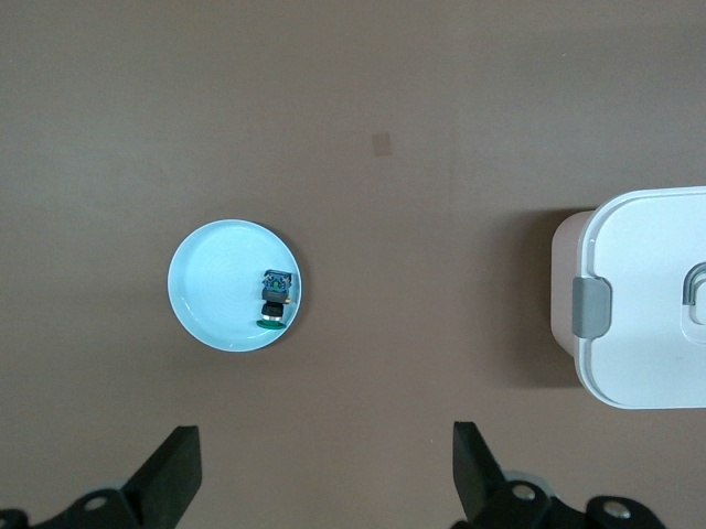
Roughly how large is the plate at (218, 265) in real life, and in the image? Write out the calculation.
True size ≈ 18.3 cm
Opposite edges: (234, 219), (234, 351)
Size in pixels = 351 − 219 = 132 px
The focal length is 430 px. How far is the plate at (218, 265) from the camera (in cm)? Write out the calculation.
Depth = focal length × true size / size in pixels = 430 × 18.3 / 132 = 59.6 cm
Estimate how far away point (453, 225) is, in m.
0.59
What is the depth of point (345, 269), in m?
0.60
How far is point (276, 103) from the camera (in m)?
0.57
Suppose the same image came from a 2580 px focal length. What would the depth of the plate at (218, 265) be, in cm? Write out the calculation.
Depth = focal length × true size / size in pixels = 2580 × 18.3 / 132 = 357.7 cm
